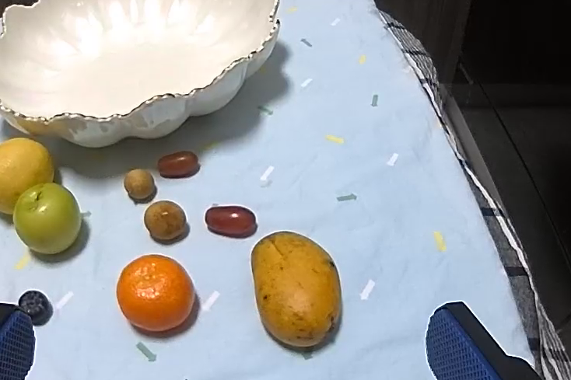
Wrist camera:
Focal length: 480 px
Does a tool sliding straight from the speckled yellow mango to the green apple move toward the image's right edge? No.
Which arrow key, left or right, moves a cursor on this image from the speckled yellow mango toward the green apple? Left.
